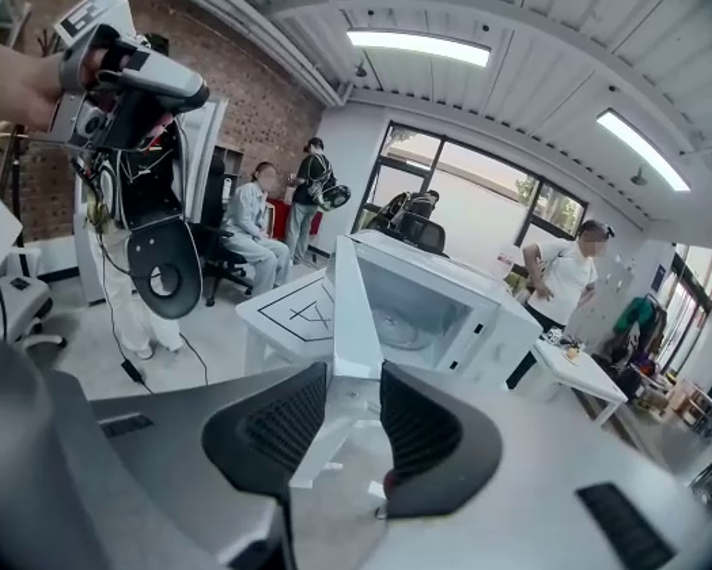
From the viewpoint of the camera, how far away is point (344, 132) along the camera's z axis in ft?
9.739

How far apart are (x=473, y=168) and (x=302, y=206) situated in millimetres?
2712

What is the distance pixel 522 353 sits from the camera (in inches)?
14.51

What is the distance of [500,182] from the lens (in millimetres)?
2599

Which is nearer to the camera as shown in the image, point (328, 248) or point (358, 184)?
point (358, 184)

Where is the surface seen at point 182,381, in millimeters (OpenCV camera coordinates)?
(-1003, 584, 947)

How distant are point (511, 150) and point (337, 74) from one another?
2.909m

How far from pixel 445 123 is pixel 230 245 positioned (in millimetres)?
3338

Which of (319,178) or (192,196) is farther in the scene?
(319,178)

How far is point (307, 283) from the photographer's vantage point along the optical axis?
76.4 cm

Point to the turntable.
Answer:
[398, 323]

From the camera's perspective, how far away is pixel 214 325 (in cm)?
140.4

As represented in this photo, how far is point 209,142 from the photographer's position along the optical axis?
3.106 feet

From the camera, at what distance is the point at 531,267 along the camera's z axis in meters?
1.273

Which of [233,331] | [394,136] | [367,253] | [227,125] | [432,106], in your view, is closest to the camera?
[367,253]

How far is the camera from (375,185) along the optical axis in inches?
131.98

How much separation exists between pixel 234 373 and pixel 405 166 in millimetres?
3544

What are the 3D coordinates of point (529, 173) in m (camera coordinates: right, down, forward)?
(2.730, -1.688, 2.358)
